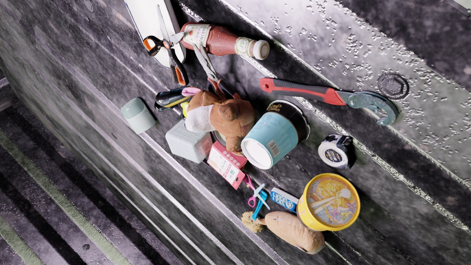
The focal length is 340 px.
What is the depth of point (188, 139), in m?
0.974
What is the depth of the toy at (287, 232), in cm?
94.9
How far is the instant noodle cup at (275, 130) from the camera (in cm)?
70.0
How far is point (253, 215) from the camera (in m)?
1.058
